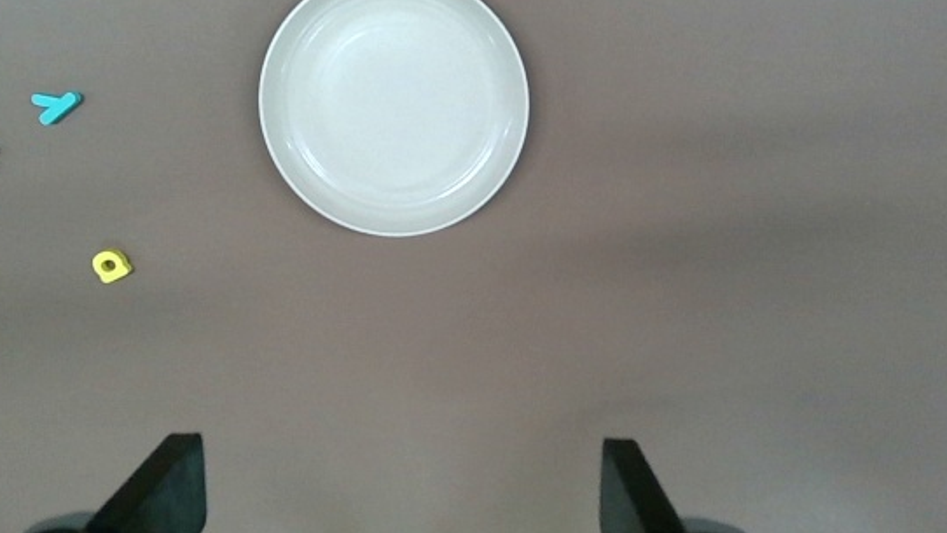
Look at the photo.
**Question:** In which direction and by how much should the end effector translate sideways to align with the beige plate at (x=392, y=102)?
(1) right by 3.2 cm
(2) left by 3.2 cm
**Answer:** 2

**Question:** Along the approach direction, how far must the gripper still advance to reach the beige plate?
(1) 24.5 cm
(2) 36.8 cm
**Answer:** 2

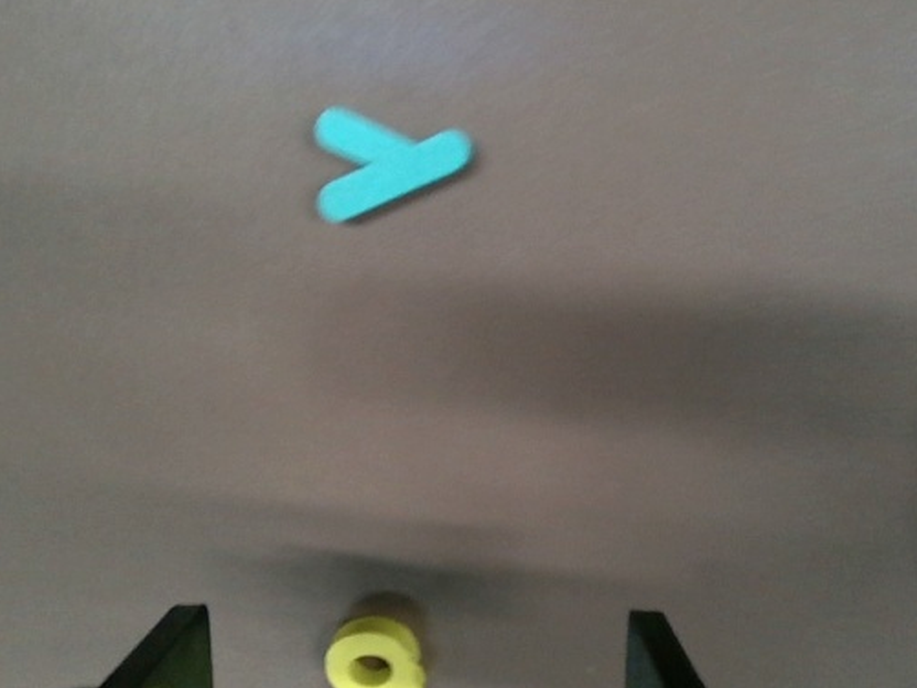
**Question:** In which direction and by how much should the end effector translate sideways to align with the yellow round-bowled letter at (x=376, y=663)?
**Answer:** left by 1.5 cm

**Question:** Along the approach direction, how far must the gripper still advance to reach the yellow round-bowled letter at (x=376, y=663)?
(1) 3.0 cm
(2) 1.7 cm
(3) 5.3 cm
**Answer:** 1

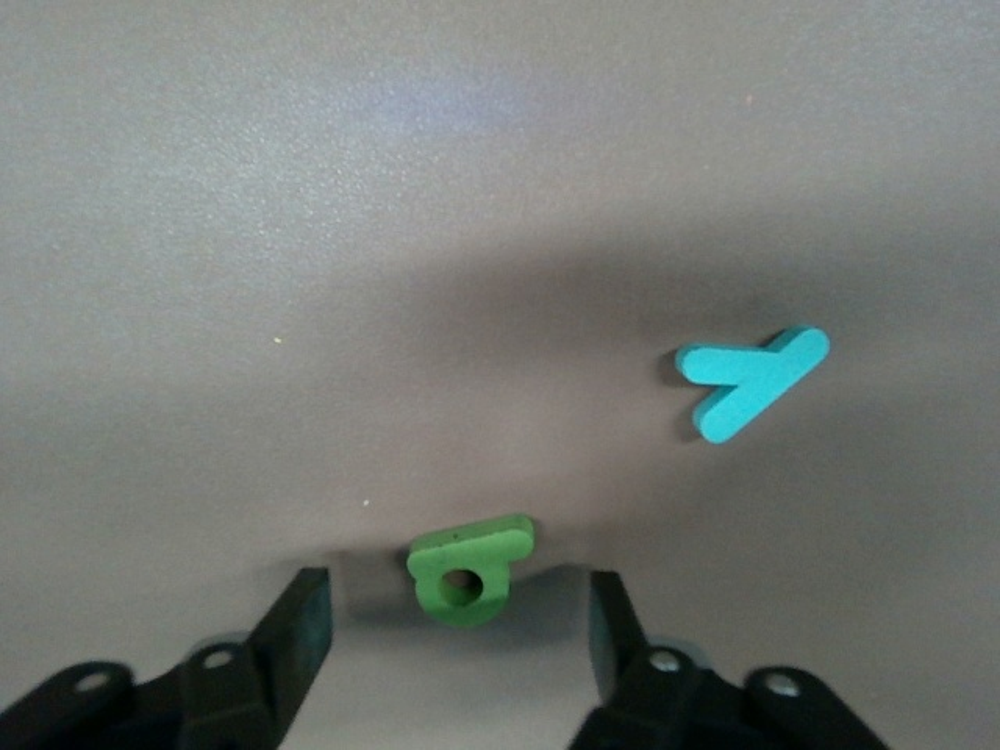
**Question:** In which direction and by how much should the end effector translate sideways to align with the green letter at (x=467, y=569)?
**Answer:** right by 0.2 cm

